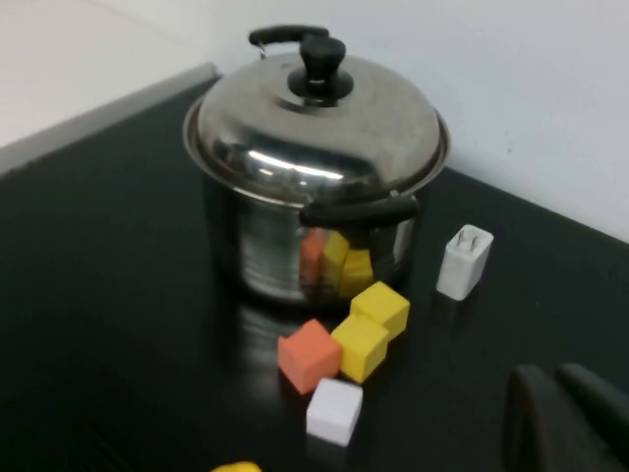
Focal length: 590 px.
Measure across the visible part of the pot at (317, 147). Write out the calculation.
Real span ~ 22.7 cm
Opposite edges: (240, 281), (376, 64)
Span in the image = sqrt((376 - 240)**2 + (281 - 64)**2) = 256 px
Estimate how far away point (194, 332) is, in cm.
49.6
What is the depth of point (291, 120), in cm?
45.3
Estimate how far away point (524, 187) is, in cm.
69.5
